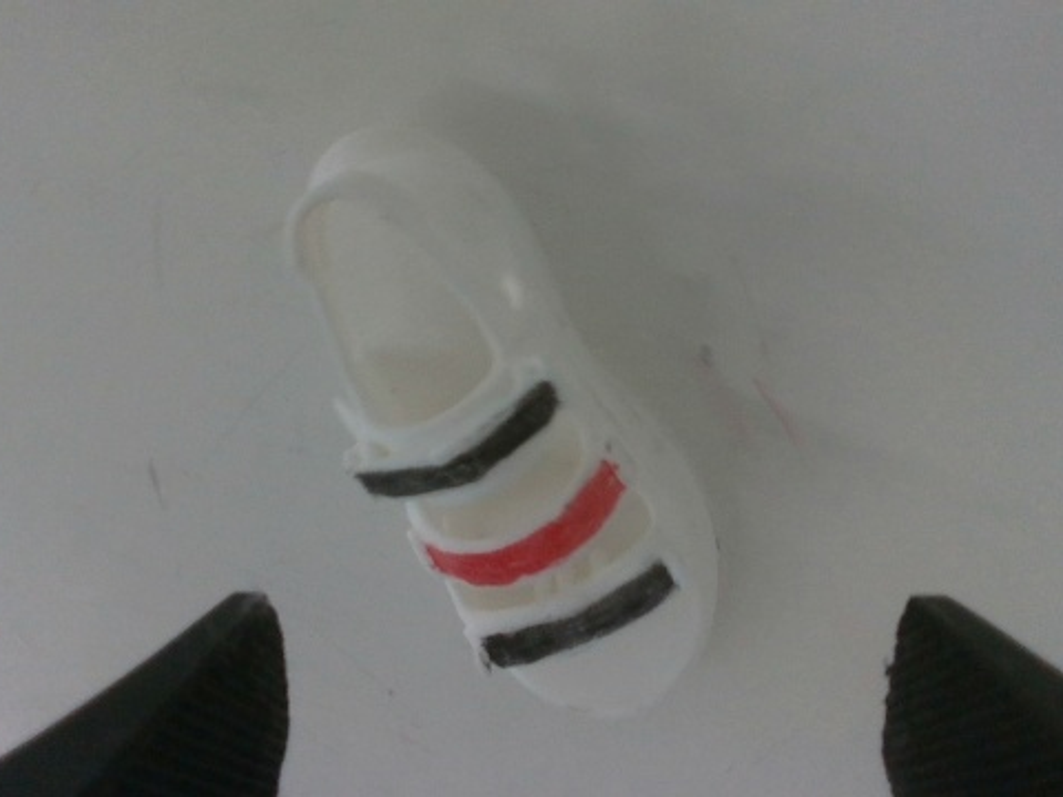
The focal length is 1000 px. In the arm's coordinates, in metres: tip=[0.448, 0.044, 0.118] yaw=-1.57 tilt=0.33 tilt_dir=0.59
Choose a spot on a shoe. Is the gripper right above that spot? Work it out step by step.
Shoe: at (530, 466)
Spot straight below the gripper: (648, 514)
Offset right in the image ≈ -0.021 m
Offset up in the image ≈ 0.012 m
Image right, in the arm's axes = (cos(yaw), sin(yaw)) = (cos(-1.57), sin(-1.57)) = (0.001, -1.000)
Image up, in the arm's axes = (-sin(yaw), cos(yaw)) = (1.000, 0.001)
Move = offset right * image right + offset up * image up = -0.021 * (0.001, -1.000) + 0.012 * (1.000, 0.001) = (0.012, 0.021) m
New position = tip + move = (0.448, 0.044) + (0.012, 0.021) = (0.460, 0.065) m
Distance to move = sqrt(0.012^2 + 0.021^2) = 0.024 m
Lined up (within 0.02 m)? 0.024 >= 0.02, so no
